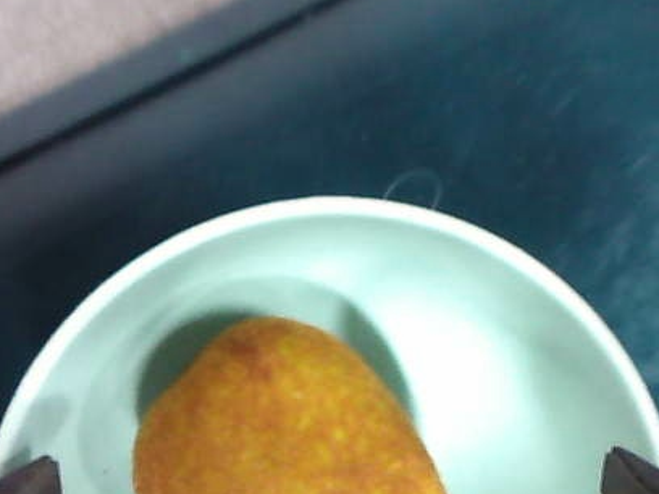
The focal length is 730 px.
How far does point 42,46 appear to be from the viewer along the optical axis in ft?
0.638

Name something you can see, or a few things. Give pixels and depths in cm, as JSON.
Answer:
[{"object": "pale teal bowl", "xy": [533, 394], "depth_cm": 16.3}, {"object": "dark tray", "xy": [289, 117], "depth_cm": 19.3}, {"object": "fruit", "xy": [289, 493], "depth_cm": 13.9}]

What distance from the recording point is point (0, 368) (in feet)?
0.604

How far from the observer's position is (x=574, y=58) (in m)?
0.199

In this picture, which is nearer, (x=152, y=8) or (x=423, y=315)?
(x=423, y=315)

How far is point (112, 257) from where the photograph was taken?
0.618ft

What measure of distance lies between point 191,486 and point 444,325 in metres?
0.070

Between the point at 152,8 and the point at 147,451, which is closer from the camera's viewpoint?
the point at 147,451

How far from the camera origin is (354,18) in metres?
0.197

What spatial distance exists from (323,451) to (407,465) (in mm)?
19

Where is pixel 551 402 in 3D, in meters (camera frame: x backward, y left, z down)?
(-0.158, -0.048, 0.034)

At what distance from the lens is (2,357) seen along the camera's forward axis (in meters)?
0.185

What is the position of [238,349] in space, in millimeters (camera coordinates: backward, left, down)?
(-152, 19, 22)

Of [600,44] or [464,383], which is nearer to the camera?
[464,383]

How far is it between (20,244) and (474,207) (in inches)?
4.60

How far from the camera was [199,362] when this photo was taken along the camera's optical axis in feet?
0.512

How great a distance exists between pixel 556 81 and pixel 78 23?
0.126 m

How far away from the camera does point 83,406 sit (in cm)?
15.6
